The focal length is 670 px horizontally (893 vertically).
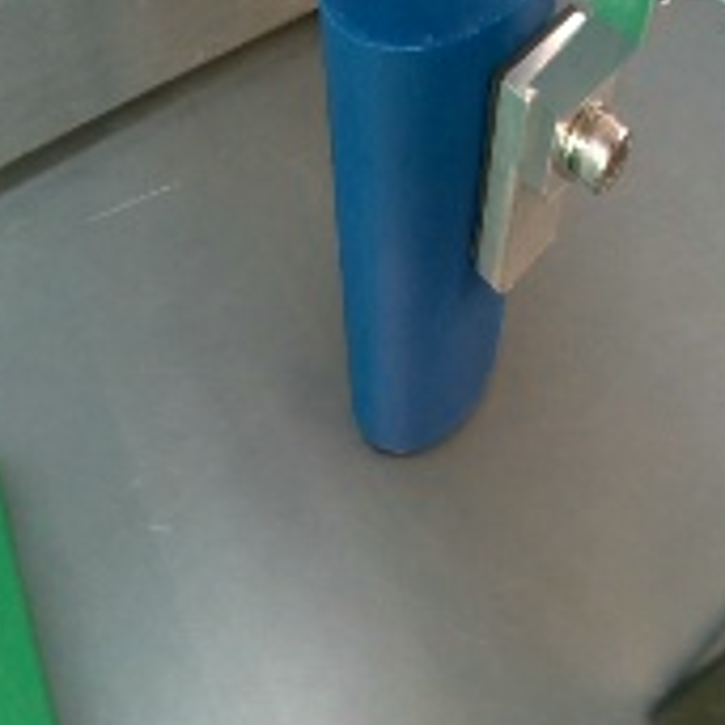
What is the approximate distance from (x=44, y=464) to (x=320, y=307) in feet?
0.276

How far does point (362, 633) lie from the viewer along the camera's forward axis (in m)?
0.169

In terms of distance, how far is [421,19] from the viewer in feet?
0.356

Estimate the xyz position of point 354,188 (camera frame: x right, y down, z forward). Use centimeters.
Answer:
(-0.2, -2.7, 13.6)

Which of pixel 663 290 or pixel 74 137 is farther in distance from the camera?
pixel 74 137

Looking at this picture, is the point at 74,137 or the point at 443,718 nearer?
the point at 443,718

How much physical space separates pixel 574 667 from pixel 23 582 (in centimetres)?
14.0

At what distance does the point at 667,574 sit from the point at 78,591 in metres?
0.152

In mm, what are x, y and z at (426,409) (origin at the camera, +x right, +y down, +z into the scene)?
(17, 9, 177)

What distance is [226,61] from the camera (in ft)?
0.824

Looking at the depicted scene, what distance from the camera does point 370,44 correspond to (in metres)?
0.108

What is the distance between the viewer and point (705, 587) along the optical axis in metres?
0.169

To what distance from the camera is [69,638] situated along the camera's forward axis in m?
0.171

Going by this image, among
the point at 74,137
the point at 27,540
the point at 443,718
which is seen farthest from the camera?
the point at 74,137

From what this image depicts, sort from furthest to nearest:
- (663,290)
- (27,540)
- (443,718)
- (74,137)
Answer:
1. (74,137)
2. (663,290)
3. (27,540)
4. (443,718)

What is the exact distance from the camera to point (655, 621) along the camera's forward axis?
0.546ft

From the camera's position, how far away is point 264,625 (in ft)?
0.559

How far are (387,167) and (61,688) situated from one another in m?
0.123

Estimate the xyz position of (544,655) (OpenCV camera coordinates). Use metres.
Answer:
(0.045, 0.054, 0.164)

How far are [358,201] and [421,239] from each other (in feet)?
0.047

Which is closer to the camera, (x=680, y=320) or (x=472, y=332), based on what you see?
(x=472, y=332)

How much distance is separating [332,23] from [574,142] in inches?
1.78

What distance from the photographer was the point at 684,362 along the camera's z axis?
195 millimetres
